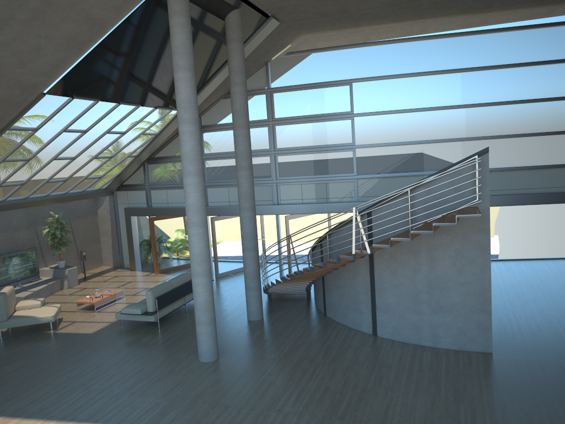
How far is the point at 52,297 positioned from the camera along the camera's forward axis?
47.9 ft

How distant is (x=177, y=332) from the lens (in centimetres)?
1083

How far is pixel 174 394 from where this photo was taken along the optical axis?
26.0ft

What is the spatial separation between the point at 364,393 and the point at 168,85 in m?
8.63

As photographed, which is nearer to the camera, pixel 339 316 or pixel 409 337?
pixel 409 337

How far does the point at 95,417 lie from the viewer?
24.1 feet

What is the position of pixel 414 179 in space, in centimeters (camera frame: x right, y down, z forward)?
(375, -93, 1389)

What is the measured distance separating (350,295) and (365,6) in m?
6.80

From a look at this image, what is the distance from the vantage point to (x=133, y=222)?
17378 mm

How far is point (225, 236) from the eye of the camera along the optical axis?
51.9ft

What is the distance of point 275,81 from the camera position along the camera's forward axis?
14579 mm

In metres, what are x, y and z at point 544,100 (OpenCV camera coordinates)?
(6.98, -2.96, 13.02)

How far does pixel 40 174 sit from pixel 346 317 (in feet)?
29.0

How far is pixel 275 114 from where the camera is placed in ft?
48.2

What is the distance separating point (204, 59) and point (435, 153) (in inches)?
266

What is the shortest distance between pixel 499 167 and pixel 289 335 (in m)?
7.71

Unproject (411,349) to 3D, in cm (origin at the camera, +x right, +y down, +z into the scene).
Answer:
(240, 255, 907)

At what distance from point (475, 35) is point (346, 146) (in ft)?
14.8

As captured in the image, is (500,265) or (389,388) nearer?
(389,388)

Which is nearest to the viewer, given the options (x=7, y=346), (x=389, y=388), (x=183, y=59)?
(x=389, y=388)

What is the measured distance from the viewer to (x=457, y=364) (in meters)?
8.33

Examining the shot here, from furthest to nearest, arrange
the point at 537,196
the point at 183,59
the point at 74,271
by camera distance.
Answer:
the point at 74,271 → the point at 537,196 → the point at 183,59

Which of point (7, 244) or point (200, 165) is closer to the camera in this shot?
point (200, 165)
